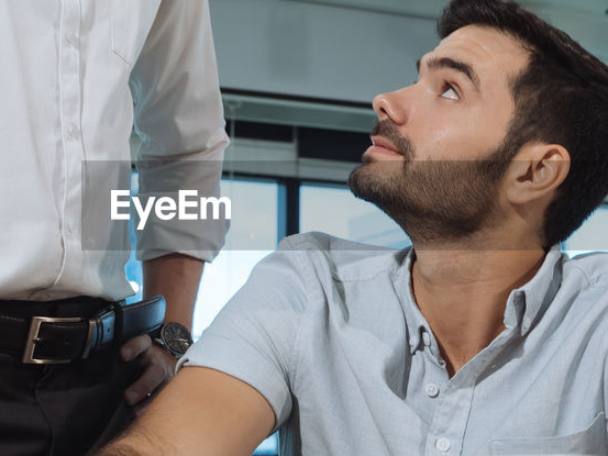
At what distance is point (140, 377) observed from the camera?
54.3 inches

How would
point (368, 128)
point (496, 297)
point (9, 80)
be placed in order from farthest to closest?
point (368, 128), point (496, 297), point (9, 80)

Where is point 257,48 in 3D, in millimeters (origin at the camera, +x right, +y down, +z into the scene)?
(-265, -1030, 5717)

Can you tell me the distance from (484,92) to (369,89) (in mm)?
4462

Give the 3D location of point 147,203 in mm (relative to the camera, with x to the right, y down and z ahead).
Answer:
(-248, -39, 1587)

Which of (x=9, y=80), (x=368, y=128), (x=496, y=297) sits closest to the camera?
(x=9, y=80)

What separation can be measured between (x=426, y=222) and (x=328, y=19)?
15.0ft

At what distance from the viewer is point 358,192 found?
1.54 meters

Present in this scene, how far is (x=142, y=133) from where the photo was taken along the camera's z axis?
160 cm

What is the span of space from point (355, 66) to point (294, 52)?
400 mm

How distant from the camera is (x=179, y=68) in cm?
154

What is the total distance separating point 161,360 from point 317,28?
4.66 metres

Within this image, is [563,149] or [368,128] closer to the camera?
[563,149]

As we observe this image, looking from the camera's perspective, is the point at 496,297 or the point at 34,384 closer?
the point at 34,384

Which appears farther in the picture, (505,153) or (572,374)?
(505,153)

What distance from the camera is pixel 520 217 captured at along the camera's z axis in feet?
5.18

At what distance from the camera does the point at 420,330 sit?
1295 millimetres

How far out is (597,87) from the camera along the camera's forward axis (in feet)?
5.42

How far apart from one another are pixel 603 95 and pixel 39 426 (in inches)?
41.0

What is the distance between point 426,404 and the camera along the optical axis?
1.24 m

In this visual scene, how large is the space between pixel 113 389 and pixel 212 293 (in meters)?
4.22

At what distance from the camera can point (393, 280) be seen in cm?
138

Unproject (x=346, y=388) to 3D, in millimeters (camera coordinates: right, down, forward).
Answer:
(53, 197, 1239)
